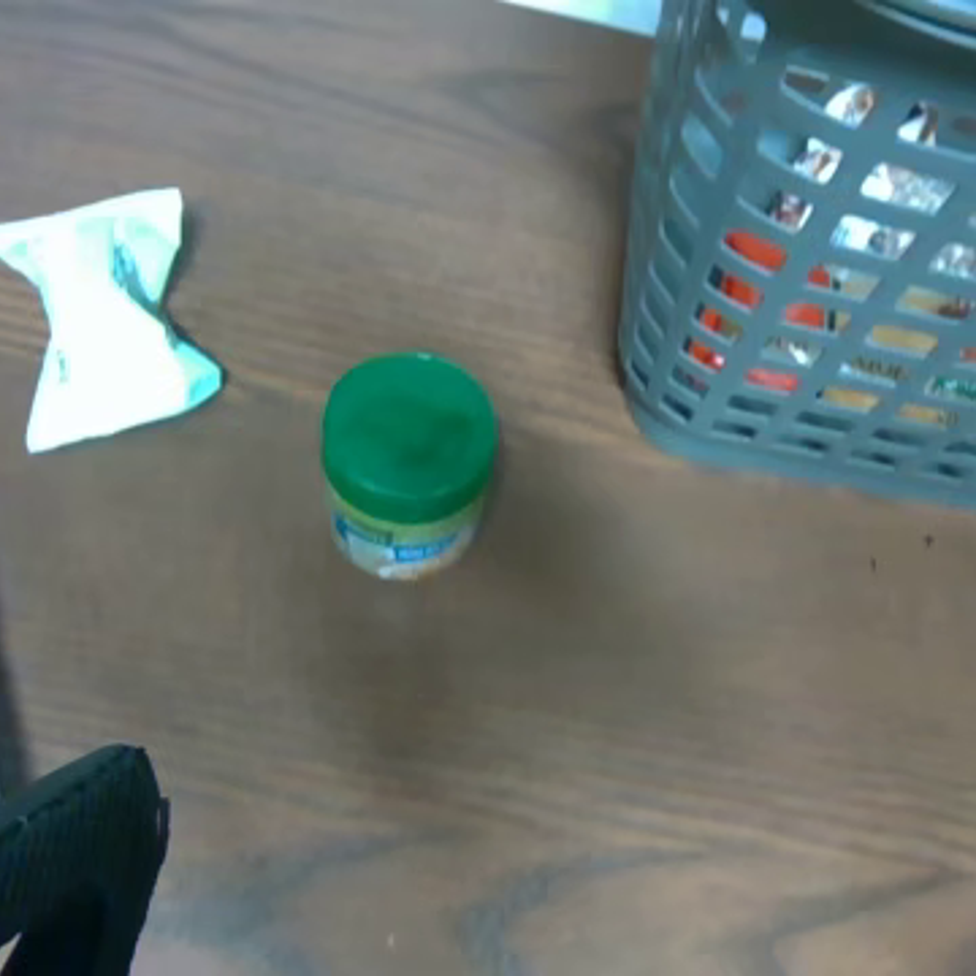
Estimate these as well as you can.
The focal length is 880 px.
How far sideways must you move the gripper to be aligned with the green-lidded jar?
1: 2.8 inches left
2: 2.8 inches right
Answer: 1
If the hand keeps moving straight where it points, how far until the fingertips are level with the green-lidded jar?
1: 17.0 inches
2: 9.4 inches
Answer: 2
